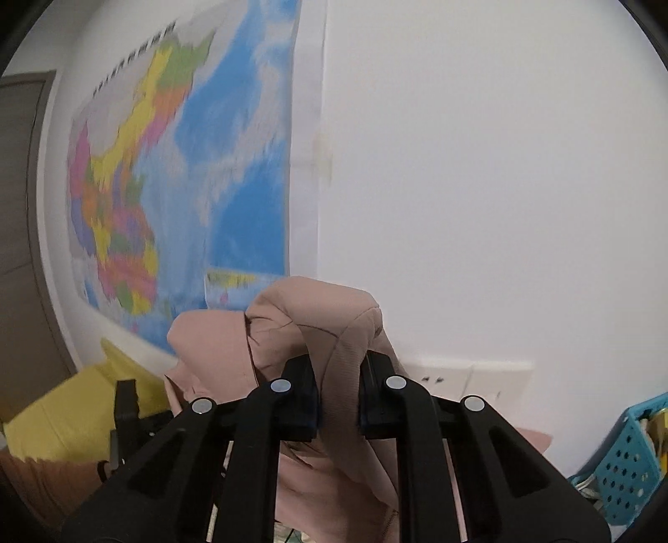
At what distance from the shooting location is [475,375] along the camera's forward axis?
0.253 metres

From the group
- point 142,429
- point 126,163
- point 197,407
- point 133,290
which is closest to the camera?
point 197,407

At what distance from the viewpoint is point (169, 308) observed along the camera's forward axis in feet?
1.279

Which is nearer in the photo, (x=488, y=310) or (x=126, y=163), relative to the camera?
(x=488, y=310)

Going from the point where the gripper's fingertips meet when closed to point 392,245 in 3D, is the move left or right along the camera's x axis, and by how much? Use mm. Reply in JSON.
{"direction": "right", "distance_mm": 61}

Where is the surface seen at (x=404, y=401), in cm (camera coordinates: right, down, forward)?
(2.3, 4.0, 7.0)

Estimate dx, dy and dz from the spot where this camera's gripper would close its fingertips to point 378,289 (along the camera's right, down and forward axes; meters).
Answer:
(0.050, -0.019, 0.137)

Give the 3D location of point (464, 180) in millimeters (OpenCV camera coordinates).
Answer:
(128, -88, 210)

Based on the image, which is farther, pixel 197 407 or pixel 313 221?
pixel 313 221

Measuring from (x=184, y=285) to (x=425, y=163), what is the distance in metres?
0.371

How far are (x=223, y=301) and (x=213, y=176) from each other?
0.562 ft

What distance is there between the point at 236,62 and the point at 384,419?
38.5 centimetres

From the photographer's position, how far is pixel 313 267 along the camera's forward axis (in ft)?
0.922

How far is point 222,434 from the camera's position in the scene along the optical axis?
6.5 cm

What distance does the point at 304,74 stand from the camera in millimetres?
222

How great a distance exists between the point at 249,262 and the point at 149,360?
0.450 m

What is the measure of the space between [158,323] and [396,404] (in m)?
0.504

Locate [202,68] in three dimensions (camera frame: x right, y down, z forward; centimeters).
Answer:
(-18.4, -29.5, 24.9)

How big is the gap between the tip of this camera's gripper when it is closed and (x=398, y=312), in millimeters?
156

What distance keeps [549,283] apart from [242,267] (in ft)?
1.191

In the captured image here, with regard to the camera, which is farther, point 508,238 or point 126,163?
point 126,163

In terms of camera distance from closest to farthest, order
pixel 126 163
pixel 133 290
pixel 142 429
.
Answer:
pixel 142 429, pixel 126 163, pixel 133 290

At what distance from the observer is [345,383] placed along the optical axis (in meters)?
0.088

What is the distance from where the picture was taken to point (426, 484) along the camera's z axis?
0.132 feet

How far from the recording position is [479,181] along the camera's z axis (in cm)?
20.5

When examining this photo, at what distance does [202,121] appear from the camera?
272mm

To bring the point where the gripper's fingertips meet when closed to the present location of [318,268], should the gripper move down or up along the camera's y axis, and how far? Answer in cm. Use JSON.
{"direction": "up", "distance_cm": 4.1}
